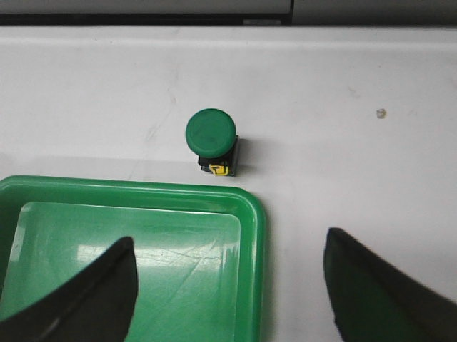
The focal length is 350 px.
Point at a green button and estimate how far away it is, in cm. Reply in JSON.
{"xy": [210, 130], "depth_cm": 26.1}
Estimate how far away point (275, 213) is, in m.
0.316
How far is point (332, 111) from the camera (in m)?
0.336
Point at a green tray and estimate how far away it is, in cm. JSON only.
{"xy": [197, 235], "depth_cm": 31.8}
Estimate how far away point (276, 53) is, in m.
0.359
